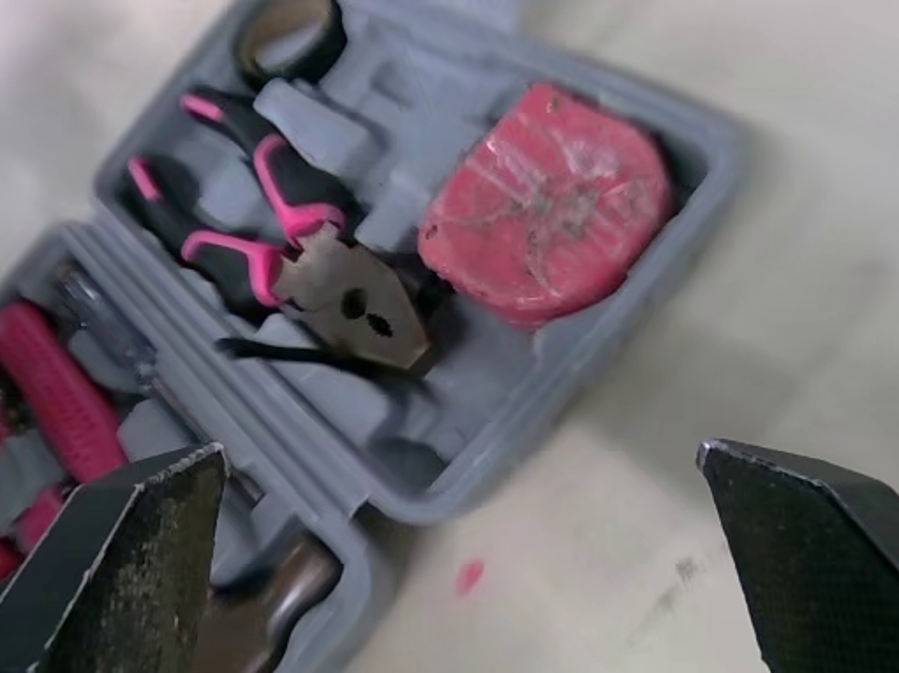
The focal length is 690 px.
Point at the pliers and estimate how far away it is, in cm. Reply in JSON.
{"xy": [323, 277], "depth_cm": 19.5}
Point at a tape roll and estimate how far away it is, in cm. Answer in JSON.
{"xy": [261, 34], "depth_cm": 23.5}
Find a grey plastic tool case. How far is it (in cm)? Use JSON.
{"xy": [332, 441], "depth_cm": 18.0}
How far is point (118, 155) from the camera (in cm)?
25.2
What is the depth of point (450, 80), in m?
0.203
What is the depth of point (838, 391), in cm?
14.2
